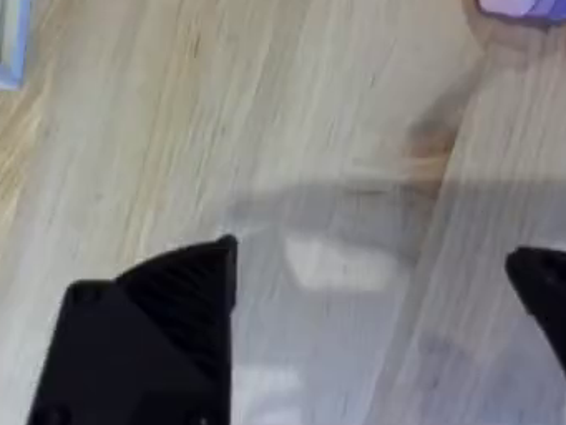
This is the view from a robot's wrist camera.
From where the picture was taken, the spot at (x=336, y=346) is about 31.3 centimeters away.
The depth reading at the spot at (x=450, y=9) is 31.0 centimeters.
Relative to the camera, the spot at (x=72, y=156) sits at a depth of 34.7 centimeters.
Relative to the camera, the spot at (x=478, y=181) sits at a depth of 30.4 centimeters.
